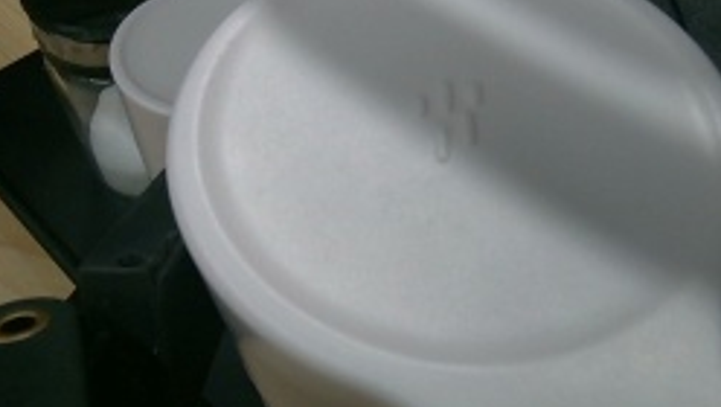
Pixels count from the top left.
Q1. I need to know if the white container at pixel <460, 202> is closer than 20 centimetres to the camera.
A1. Yes

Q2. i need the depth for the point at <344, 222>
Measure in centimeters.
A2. 7.1 centimetres

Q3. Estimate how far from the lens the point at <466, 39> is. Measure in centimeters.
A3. 8.2 centimetres

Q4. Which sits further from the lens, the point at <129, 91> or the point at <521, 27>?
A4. The point at <129, 91>

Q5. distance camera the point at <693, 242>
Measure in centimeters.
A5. 6.7 centimetres

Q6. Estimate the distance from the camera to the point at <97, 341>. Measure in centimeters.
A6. 7.2 centimetres

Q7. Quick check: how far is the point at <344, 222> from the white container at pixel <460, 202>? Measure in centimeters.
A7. 1.3 centimetres

